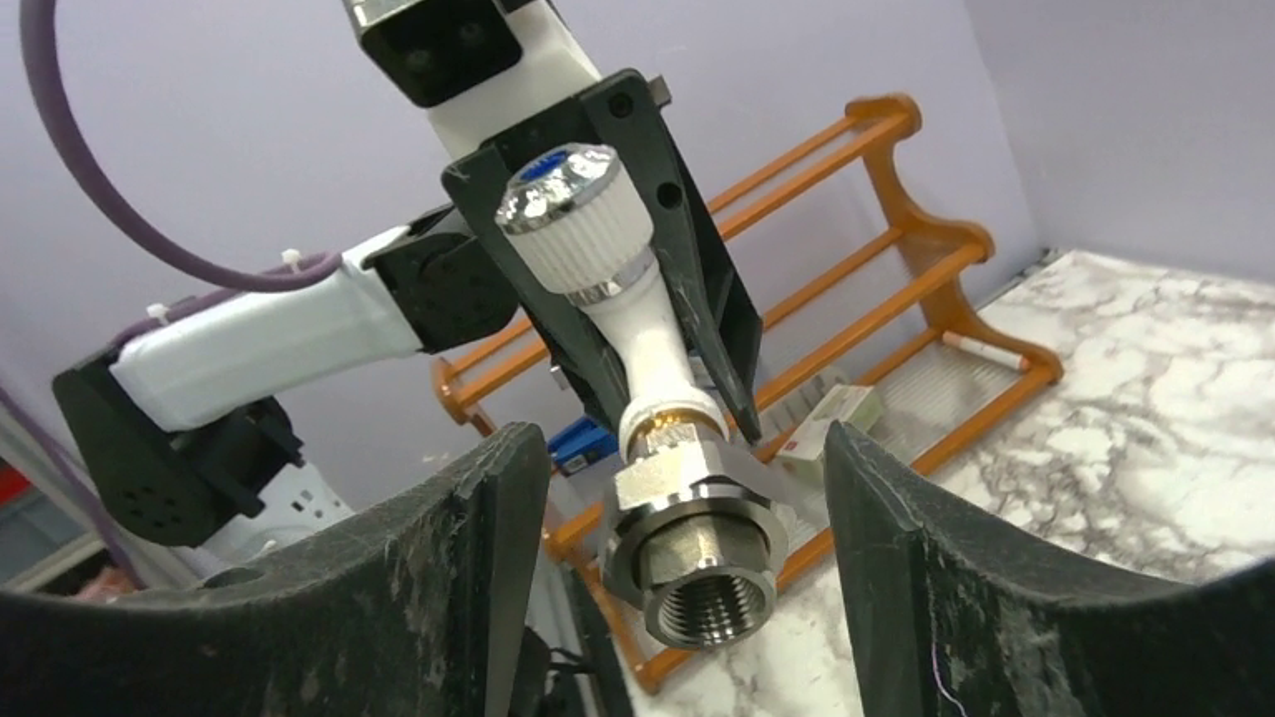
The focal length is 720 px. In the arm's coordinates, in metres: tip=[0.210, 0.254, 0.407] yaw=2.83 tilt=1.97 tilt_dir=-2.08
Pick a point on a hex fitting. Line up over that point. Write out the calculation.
Hex fitting: at (696, 536)
Going straight down, the gripper lands at: (686, 445)
Error right in the picture ~ -0.001 m
Error up in the picture ~ -0.019 m
Picture right, in the arm's axes = (cos(yaw), sin(yaw)) = (cos(2.83), sin(2.83)) = (-0.952, 0.307)
Picture up, in the arm's axes = (-sin(yaw), cos(yaw)) = (-0.307, -0.952)
Move = error right * picture right + error up * picture up = -0.001 * (-0.952, 0.307) + (-0.019) * (-0.307, -0.952) = (0.007, 0.018) m
Target = tip + move = (0.210, 0.254) + (0.007, 0.018) = (0.217, 0.272) m
Distance to move = sqrt(0.007**2 + 0.018**2) = 0.019 m
Lined up before moving (within 0.02 m)? 0.019 < 0.02, so yes
